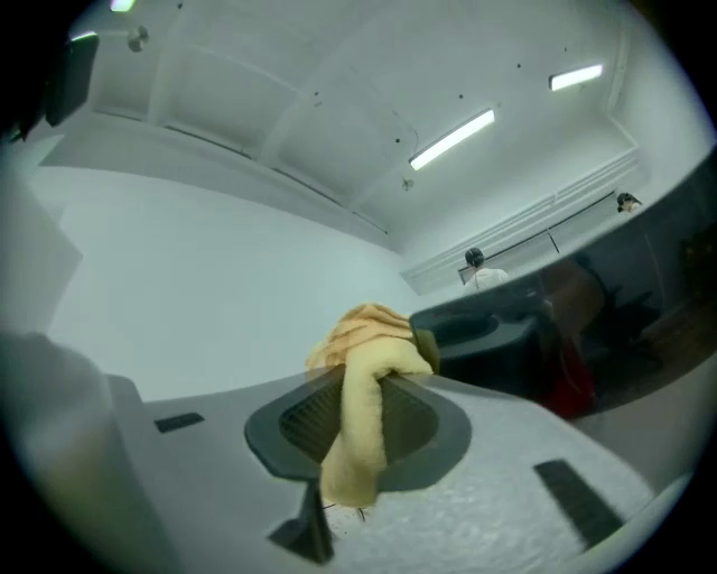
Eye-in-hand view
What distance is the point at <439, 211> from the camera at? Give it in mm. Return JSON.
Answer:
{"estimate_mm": 2923}
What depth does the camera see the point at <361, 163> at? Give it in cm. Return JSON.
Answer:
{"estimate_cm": 223.0}
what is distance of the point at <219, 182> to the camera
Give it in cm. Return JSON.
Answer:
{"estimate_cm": 135.1}
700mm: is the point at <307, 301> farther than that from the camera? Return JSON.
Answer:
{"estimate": true}
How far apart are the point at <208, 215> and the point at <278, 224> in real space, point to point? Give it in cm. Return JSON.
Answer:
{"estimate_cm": 61.0}
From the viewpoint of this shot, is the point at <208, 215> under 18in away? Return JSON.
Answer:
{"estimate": false}
